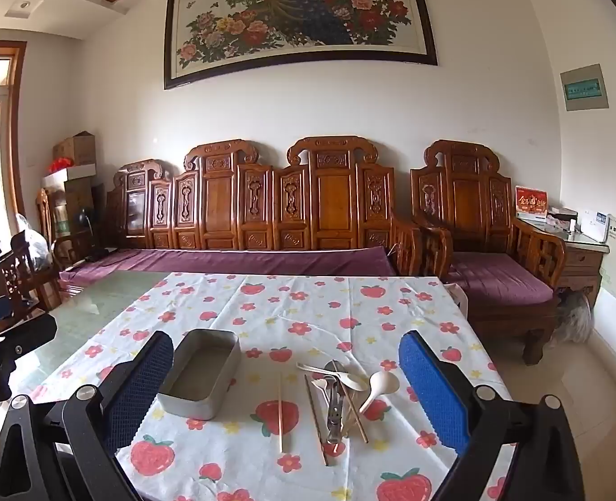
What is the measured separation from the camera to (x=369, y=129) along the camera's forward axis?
149.4 cm

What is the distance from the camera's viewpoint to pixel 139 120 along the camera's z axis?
5.327 ft

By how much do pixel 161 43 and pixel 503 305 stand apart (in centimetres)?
262.1

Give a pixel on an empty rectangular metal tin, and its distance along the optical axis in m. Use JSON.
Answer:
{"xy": [201, 379], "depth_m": 0.481}

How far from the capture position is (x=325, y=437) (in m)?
0.363

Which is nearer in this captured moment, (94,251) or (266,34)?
(266,34)

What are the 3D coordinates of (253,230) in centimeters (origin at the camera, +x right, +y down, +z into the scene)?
(-32.6, -11.7, 162.8)

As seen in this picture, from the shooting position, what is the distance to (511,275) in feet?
3.496

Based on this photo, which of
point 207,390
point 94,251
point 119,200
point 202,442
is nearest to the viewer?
point 202,442

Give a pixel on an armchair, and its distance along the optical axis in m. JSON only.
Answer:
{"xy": [491, 269], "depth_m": 1.148}

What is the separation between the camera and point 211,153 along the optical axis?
161.0 centimetres

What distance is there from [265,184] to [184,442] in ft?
4.753

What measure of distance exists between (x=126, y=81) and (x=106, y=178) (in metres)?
0.837

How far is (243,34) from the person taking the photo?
135.1 cm

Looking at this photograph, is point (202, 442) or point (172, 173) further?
point (172, 173)

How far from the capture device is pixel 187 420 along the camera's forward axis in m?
0.379

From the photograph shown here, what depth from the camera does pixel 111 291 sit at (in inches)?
33.70

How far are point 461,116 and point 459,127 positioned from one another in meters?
0.077

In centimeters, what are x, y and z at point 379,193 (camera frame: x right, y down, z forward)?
(40.6, -32.1, 151.1)

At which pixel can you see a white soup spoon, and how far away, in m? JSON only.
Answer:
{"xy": [381, 388], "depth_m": 0.414}
